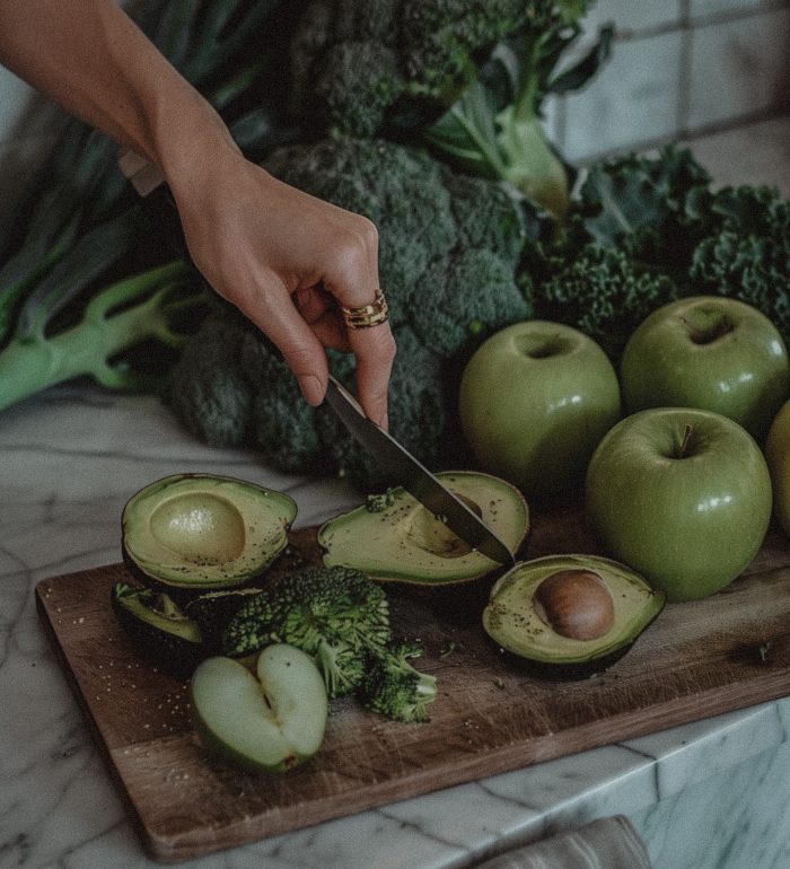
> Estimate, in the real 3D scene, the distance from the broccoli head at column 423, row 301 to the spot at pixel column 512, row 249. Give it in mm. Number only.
70
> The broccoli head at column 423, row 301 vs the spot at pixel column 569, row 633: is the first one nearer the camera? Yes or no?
No.
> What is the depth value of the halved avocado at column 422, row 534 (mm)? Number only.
854
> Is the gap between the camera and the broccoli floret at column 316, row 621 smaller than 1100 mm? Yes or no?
Yes.
